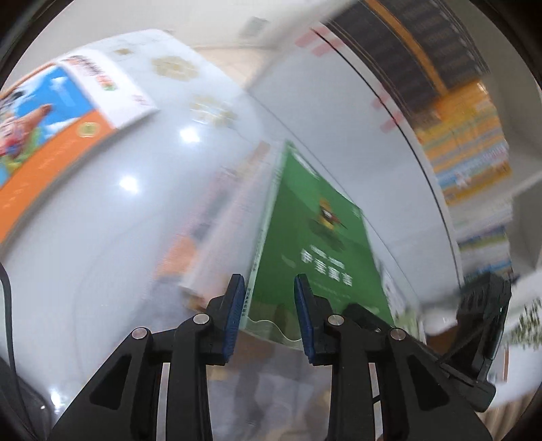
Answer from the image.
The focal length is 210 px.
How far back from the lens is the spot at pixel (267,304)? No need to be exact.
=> 122 mm
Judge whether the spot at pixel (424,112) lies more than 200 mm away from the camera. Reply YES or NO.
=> YES
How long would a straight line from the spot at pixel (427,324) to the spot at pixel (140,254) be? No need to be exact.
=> 794 mm
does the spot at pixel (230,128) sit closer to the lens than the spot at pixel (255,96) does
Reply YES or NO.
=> YES
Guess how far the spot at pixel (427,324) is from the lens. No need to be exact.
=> 497 mm
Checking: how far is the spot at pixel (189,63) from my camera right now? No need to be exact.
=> 256 mm
